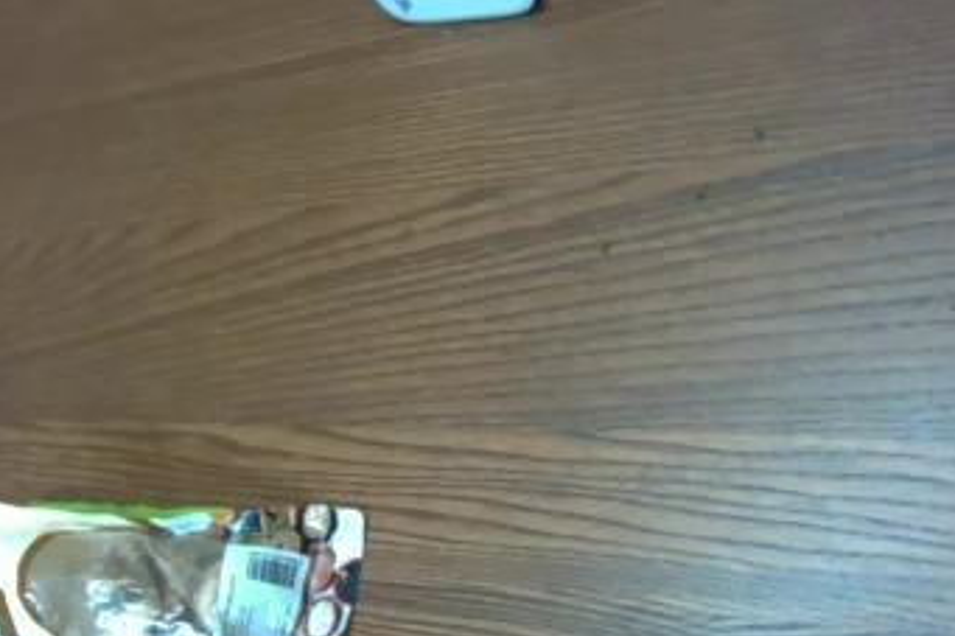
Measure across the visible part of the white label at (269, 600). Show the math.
Physical span ≈ 3.7 cm
Edge pixels: (223, 592), (300, 606)
Apparent span = sqrt((300 - 223)^2 + (606 - 592)^2) = 78 px
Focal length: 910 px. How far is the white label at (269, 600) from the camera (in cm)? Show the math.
Depth = focal length * physical span / apparent span = 910 * 3.7 / 78 = 43.2 cm
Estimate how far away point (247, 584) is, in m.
0.43
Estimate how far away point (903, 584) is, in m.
0.33
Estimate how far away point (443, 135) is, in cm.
45.7
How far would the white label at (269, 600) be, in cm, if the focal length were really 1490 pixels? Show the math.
Depth = focal length * physical span / apparent span = 1490 * 3.7 / 78 = 70.7 cm
